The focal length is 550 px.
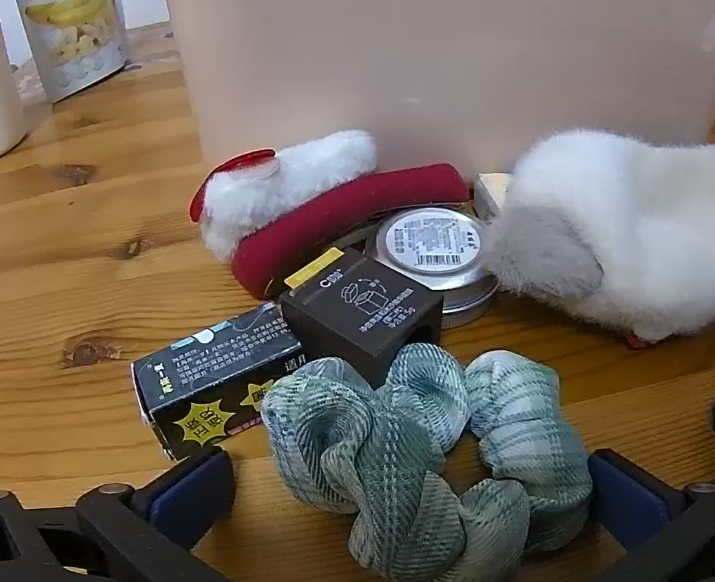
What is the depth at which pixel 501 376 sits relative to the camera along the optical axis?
144 mm

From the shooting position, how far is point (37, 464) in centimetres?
15.6

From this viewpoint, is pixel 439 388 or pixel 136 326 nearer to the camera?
pixel 439 388

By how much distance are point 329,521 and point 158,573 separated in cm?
7.9

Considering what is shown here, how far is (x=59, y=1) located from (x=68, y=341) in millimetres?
353

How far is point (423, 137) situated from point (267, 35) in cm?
7.7

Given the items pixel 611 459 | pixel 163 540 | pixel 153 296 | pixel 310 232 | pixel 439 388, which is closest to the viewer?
pixel 163 540

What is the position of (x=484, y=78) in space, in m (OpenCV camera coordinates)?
(0.049, -0.086, 0.205)

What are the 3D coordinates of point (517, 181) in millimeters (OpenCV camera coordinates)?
(53, -37, 179)

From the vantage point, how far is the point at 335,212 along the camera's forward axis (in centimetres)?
19.4

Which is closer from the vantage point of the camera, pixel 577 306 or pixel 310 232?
pixel 577 306

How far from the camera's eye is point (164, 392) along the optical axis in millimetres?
147

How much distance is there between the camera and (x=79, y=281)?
8.90 inches

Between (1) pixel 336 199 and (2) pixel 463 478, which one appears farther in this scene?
(1) pixel 336 199

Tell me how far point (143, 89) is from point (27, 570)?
16.43 inches

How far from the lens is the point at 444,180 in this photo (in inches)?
8.40

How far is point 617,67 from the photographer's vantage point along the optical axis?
207mm

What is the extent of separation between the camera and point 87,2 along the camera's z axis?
1.301 ft

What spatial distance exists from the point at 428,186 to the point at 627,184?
0.248 feet

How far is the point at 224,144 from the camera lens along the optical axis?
0.228m

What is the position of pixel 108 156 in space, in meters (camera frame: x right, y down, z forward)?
(-0.158, -0.085, 0.316)

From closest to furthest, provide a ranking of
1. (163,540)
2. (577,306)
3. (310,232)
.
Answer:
(163,540), (577,306), (310,232)

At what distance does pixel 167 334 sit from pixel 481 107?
153 millimetres
